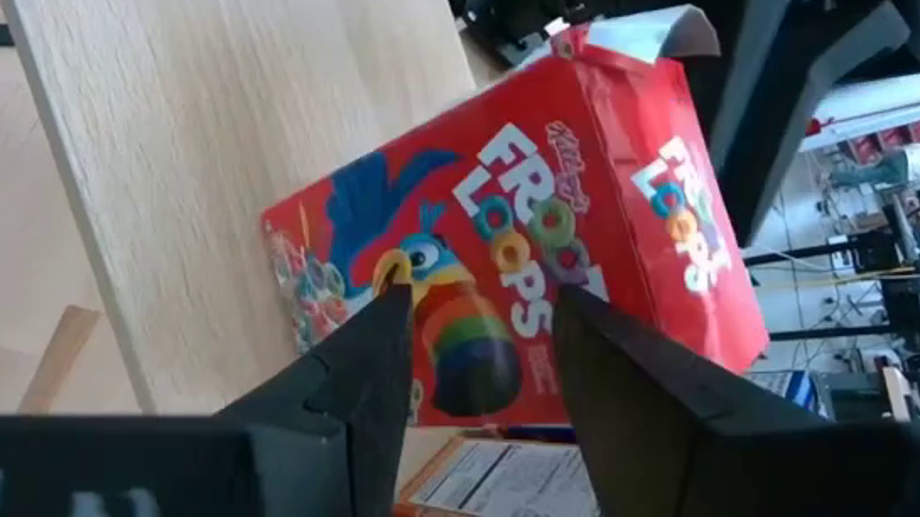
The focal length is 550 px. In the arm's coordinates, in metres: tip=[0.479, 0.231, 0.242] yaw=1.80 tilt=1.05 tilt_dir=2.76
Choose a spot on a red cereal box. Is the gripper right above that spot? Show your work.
Red cereal box: at (529, 249)
Where the gripper would land: (455, 318)
Offset right in the picture ≈ 0.002 m
Offset up in the picture ≈ 0.011 m
Picture right, in the arm's axes = (cos(yaw), sin(yaw)) = (cos(1.80), sin(1.80)) = (-0.227, 0.974)
Picture up, in the arm's axes = (-sin(yaw), cos(yaw)) = (-0.974, -0.227)
Move = offset right × picture right + offset up × picture up = 0.002 × (-0.227, 0.974) + 0.011 × (-0.974, -0.227) = (-0.011, -0.001) m
Target = tip + move = (0.479, 0.231) + (-0.011, -0.001) = (0.468, 0.230) m
Length of the move = √((-0.011)² + (-0.001)²) = 0.011 m
Lined up (within 0.02 m)? 0.011 < 0.02, so yes
